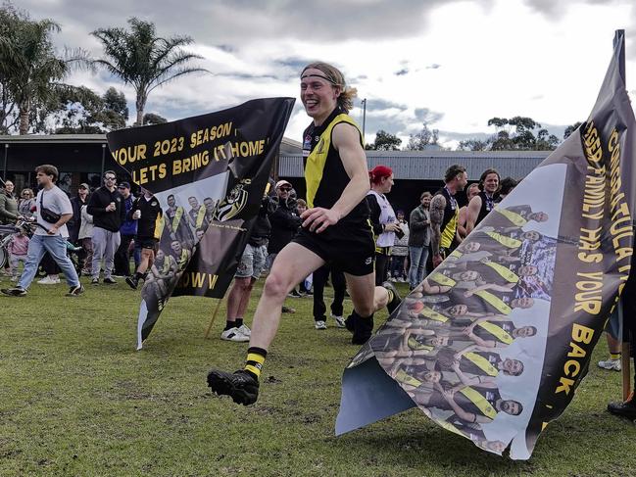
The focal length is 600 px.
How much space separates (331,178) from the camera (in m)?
3.90

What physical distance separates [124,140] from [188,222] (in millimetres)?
994

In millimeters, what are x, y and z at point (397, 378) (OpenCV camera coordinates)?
(425, 750, 3217)

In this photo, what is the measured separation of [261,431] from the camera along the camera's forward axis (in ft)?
11.4

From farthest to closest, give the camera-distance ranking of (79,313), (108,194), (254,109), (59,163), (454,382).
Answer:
(59,163), (108,194), (79,313), (254,109), (454,382)

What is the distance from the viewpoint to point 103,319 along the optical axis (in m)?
7.36

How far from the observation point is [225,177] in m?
6.16

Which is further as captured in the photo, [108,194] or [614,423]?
[108,194]

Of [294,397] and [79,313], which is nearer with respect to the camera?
[294,397]

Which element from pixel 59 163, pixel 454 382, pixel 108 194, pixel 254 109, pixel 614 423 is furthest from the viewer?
pixel 59 163

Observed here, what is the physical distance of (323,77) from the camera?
3.98 meters

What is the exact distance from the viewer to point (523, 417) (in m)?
3.06

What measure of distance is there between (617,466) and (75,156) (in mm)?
26840

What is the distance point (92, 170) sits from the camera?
26.4 m

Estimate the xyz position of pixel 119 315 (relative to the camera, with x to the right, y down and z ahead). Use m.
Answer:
(-2.57, 1.00, 7.77)

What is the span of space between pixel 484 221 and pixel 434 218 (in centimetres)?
457

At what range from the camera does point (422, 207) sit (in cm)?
1251

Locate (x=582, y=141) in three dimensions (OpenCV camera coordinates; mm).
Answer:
(1626, -596, 3695)

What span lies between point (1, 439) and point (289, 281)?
1.74 m

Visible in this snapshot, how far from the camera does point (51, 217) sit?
9203 mm

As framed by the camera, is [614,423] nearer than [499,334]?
No

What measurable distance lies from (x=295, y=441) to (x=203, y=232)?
312cm

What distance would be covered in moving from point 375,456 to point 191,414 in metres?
1.24
